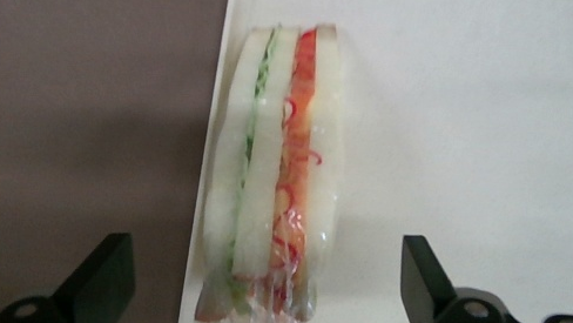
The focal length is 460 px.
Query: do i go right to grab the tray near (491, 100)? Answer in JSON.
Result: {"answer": true}
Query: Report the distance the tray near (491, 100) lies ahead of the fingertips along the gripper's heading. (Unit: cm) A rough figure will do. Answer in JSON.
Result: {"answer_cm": 9}
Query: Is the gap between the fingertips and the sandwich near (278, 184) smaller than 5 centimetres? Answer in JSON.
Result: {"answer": true}
